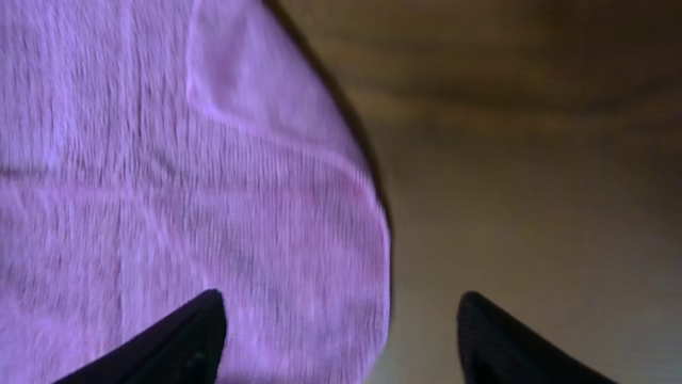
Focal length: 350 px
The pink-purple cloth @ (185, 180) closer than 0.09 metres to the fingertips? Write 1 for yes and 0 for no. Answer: 0
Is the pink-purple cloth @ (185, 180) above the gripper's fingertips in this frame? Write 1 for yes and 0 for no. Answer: 1
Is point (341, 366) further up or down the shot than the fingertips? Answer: down
